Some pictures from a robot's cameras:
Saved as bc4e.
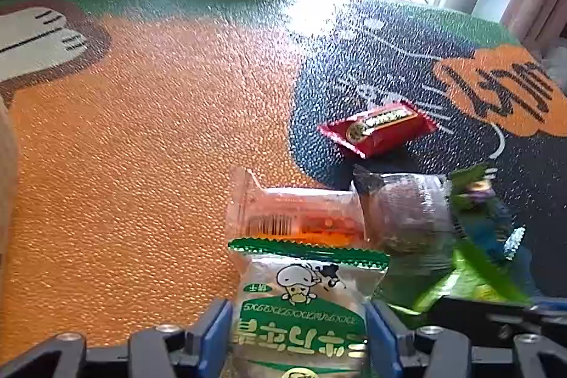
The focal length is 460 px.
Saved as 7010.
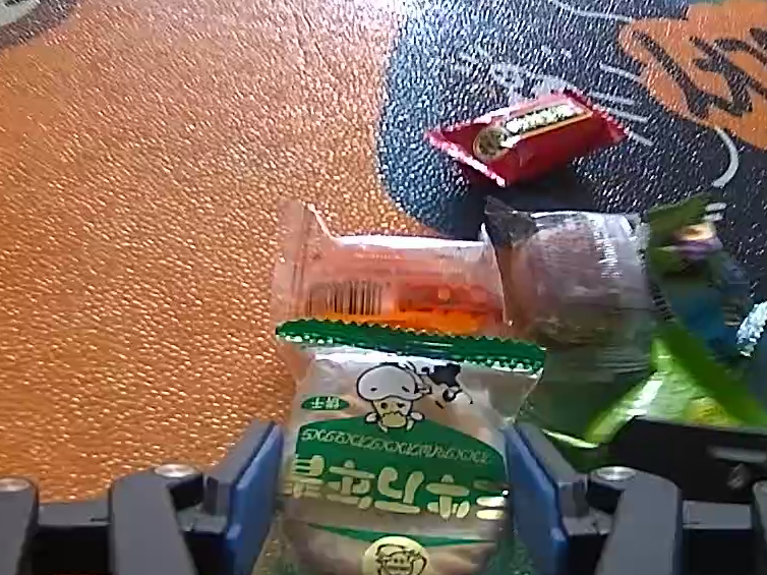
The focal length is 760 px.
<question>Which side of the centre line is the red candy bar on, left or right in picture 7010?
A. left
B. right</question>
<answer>B</answer>
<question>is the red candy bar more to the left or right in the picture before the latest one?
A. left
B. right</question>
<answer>B</answer>
